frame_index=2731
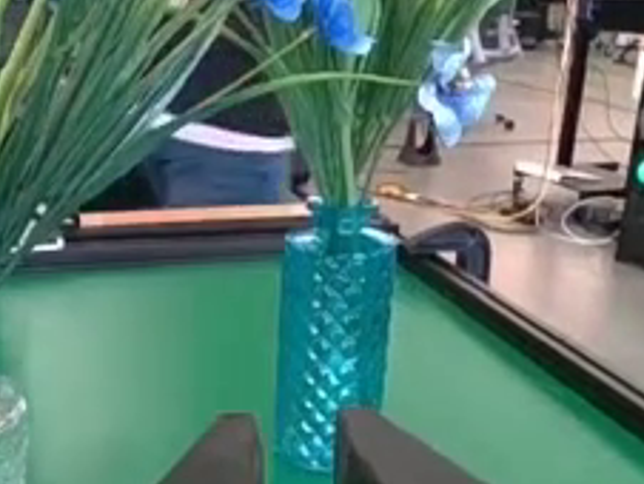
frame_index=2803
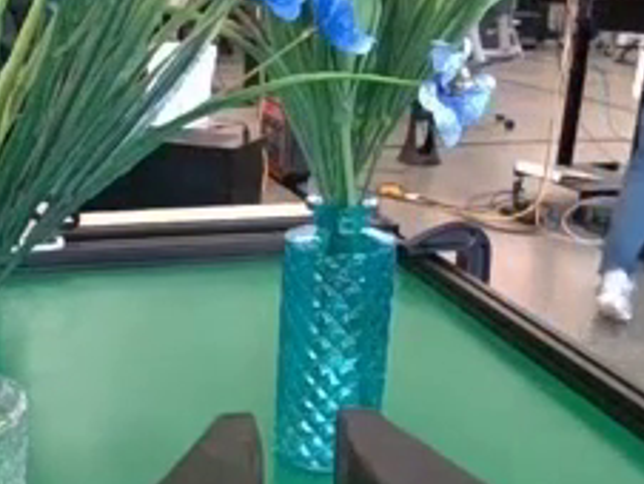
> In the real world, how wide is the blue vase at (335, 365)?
about 5.1 centimeters
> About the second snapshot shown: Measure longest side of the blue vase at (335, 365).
about 13.2 centimeters
